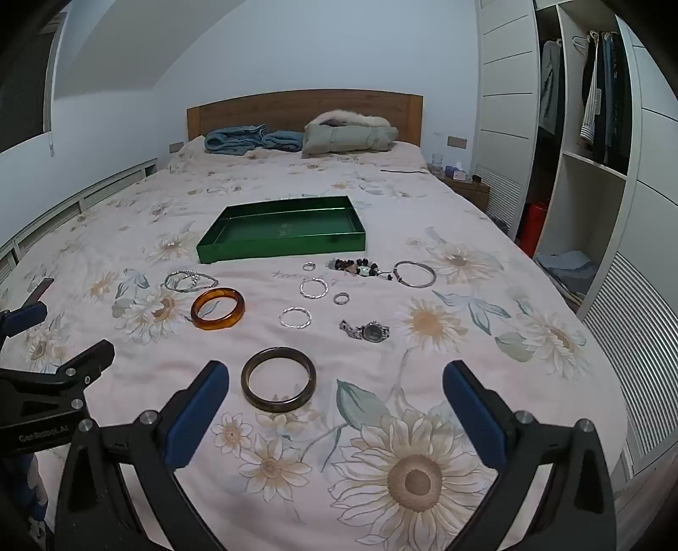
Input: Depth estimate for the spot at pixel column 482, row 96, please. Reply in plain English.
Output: Around 1347 millimetres.
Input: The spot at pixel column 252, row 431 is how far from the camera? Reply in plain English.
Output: Looks like 190 millimetres.
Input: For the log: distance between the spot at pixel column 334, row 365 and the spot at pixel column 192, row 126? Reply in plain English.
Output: Roughly 2270 millimetres in a straight line.
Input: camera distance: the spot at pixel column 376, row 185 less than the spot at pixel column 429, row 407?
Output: no
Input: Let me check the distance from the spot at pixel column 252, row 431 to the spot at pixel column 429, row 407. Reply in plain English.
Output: The distance is about 158 millimetres.
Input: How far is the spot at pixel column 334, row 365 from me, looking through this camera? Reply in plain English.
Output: 253 millimetres or so.
